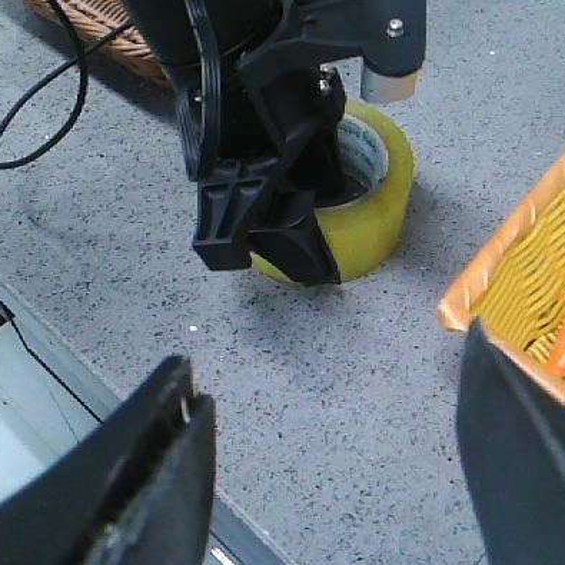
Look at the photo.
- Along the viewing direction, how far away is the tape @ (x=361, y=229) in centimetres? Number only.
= 36.8
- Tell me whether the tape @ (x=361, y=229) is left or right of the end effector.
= right
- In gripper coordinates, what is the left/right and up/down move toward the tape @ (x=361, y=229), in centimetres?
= right by 1.8, down by 6.8
